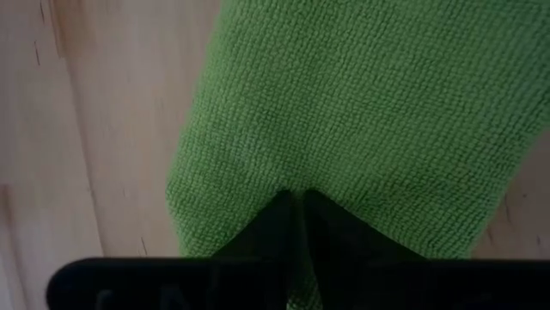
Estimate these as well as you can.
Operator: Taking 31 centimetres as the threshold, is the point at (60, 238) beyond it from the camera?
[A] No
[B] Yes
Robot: A
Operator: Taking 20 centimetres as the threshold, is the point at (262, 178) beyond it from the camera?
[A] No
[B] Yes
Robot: A
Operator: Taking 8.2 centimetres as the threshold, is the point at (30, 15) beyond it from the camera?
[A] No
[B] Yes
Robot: B
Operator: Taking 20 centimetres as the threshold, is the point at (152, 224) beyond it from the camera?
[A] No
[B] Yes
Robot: A
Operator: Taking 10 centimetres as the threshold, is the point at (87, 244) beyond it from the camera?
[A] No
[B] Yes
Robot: B
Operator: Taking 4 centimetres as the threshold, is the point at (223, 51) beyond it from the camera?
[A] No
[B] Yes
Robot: B
